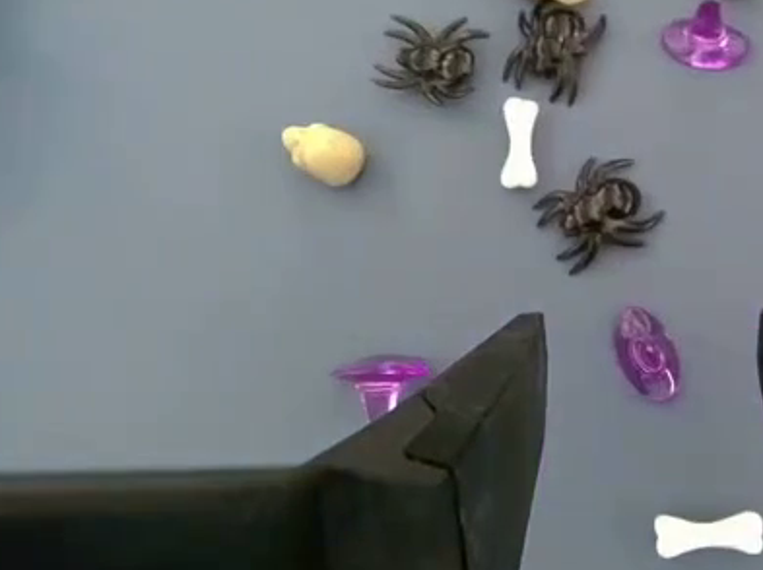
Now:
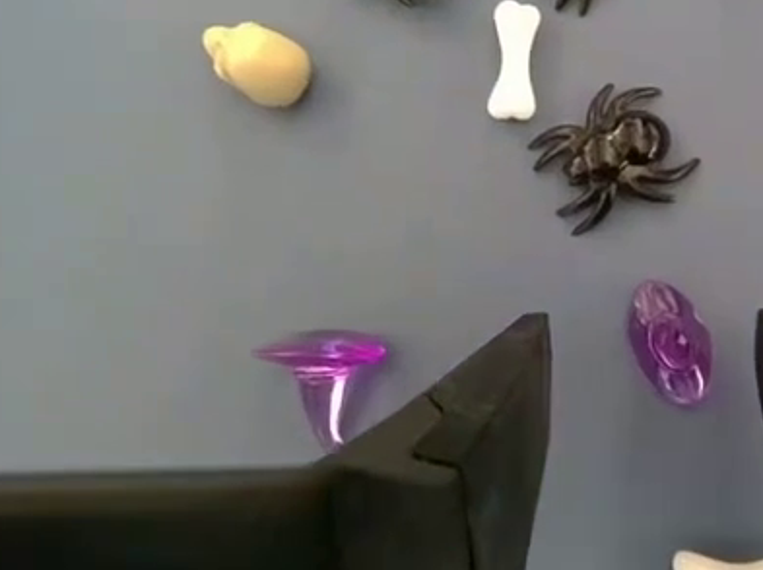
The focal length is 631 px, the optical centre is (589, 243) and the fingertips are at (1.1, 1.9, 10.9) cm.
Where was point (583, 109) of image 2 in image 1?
[573, 178]
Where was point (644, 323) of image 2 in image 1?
[626, 339]
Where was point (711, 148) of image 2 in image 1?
[674, 203]
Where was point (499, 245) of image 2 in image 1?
[512, 284]
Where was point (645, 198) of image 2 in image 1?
[622, 244]
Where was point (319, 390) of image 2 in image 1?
[379, 401]
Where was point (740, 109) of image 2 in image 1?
[696, 173]
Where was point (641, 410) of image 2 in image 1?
[626, 405]
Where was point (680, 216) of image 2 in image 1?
[653, 257]
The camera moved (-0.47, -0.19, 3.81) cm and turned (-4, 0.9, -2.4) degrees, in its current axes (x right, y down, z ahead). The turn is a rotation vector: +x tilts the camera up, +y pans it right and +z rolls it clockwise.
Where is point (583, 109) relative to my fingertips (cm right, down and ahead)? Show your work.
Match in image 1: (573, 178)
Lens distortion: small
With the camera's turn undone = (573, 178) rotated by (4, -0.9, 2.4) degrees = (567, 132)
Disparity in y = 132 - 109 = 23 px
Pixels from centre = 132 - 243 = -111 px
Depth = (focal length * move down - pixels from centre * move ahead) / disparity = (631 * (-0.19) - (-111) * 3.81) / 23 = (-119.89 - (-422.91)) / 23 = 303.02 / 23 = 13.2 cm
Right of the camera = (x - centre x) * depth / focal length = (583 - 589) * 13.2 / 631 = -0.1 cm
Down from the camera = (y - centre y) * depth / focal length = (109 - 243) * 13.2 / 631 = -2.8 cm
From the fingertips = (right, down, depth) - fingertips = (-0.1, -2.8, 13.2) - (1.1, 1.9, 10.9) = (-1.2, -4.7, 2.3) cm
Between the fingers? no
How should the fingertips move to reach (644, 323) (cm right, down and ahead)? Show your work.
Match in image 1: (626, 339)
Lens distortion: small
With the camera's turn undone = (626, 339) rotated by (4, -0.9, 2.4) degrees = (613, 296)
Disparity in x = 613 - 644 = -31 px
Pixels from centre = 613 - 589 = 24 px
Depth = (focal length * move right - pixels from centre * move ahead) / disparity = (631 * (-0.47) - 24 * 3.81) / (-31) = (-296.57 - 91.44) / (-31) = -388.01 / (-31) = 12.5 cm
Right of the camera = (x - centre x) * depth / focal length = (644 - 589) * 12.5 / 631 = 1.1 cm
Down from the camera = (y - centre y) * depth / focal length = (323 - 243) * 12.5 / 631 = 1.6 cm
From the fingertips = (right, down, depth) - fingertips = (1.1, 1.6, 12.5) - (1.1, 1.9, 10.9) = (0.0, -0.3, 1.6) cm
Between the fingers? no
